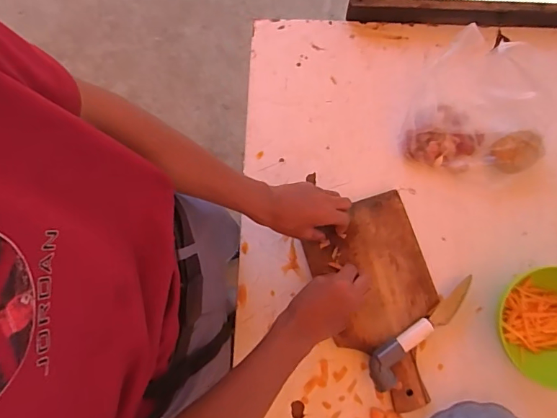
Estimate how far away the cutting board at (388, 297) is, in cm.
62.0
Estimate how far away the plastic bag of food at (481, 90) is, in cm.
61.2
